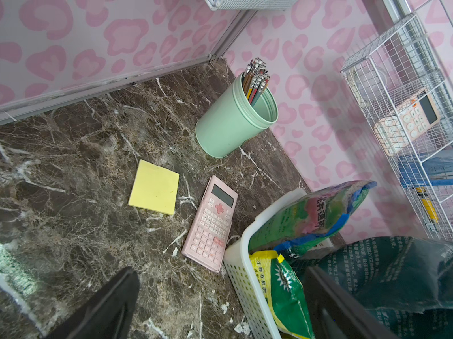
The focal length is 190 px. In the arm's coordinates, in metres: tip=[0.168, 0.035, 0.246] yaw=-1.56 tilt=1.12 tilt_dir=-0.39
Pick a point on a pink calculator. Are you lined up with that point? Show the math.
Pink calculator: at (203, 249)
Spot straight below the gripper: (113, 280)
Error right in the image ≈ 0.132 m
Error up in the image ≈ 0.045 m
Image right, in the arm's axes = (cos(yaw), sin(yaw)) = (cos(-1.56), sin(-1.56)) = (0.011, -1.000)
Image up, in the arm's axes = (-sin(yaw), cos(yaw)) = (1.000, 0.011)
Move = error right × image right + error up × image up = 0.132 × (0.011, -1.000) + 0.045 × (1.000, 0.011) = (0.046, -0.132) m
Goal = tip + move = (0.168, 0.035) + (0.046, -0.132) = (0.214, -0.097) m
Distance to move = √(0.046² + (-0.132)²) = 0.140 m
Lined up (within 0.02 m)? 0.140 ≥ 0.02, so no
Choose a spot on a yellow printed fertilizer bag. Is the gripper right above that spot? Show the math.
Yellow printed fertilizer bag: at (281, 285)
Spot straight below the gripper: (113, 280)
Error right in the image ≈ 0.196 m
Error up in the image ≈ -0.008 m
Image right, in the arm's axes = (cos(yaw), sin(yaw)) = (cos(-1.56), sin(-1.56)) = (0.011, -1.000)
Image up, in the arm's axes = (-sin(yaw), cos(yaw)) = (1.000, 0.011)
Move = error right × image right + error up × image up = 0.196 × (0.011, -1.000) + (-0.008) × (1.000, 0.011) = (-0.006, -0.196) m
Goal = tip + move = (0.168, 0.035) + (-0.006, -0.196) = (0.162, -0.161) m
Distance to move = √((-0.006)² + (-0.196)²) = 0.196 m
Lined up (within 0.02 m)? 0.196 ≥ 0.02, so no
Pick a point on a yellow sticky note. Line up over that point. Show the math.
Yellow sticky note: at (154, 189)
Spot straight below the gripper: (113, 280)
Error right in the image ≈ 0.031 m
Error up in the image ≈ 0.128 m
Image right, in the arm's axes = (cos(yaw), sin(yaw)) = (cos(-1.56), sin(-1.56)) = (0.011, -1.000)
Image up, in the arm's axes = (-sin(yaw), cos(yaw)) = (1.000, 0.011)
Move = error right × image right + error up × image up = 0.031 × (0.011, -1.000) + 0.128 × (1.000, 0.011) = (0.128, -0.030) m
Goal = tip + move = (0.168, 0.035) + (0.128, -0.030) = (0.296, 0.005) m
Distance to move = √(0.128² + (-0.030)²) = 0.131 m
Already lined up (within 0.02 m)? 0.131 ≥ 0.02, so no
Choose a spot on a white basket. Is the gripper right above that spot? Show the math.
White basket: at (252, 308)
Spot straight below the gripper: (113, 280)
Error right in the image ≈ 0.209 m
Error up in the image ≈ -0.040 m
Image right, in the arm's axes = (cos(yaw), sin(yaw)) = (cos(-1.56), sin(-1.56)) = (0.011, -1.000)
Image up, in the arm's axes = (-sin(yaw), cos(yaw)) = (1.000, 0.011)
Move = error right × image right + error up × image up = 0.209 × (0.011, -1.000) + (-0.040) × (1.000, 0.011) = (-0.038, -0.209) m
Goal = tip + move = (0.168, 0.035) + (-0.038, -0.209) = (0.130, -0.174) m
Distance to move = √((-0.038)² + (-0.209)²) = 0.212 m
Lined up (within 0.02 m)? 0.212 ≥ 0.02, so no
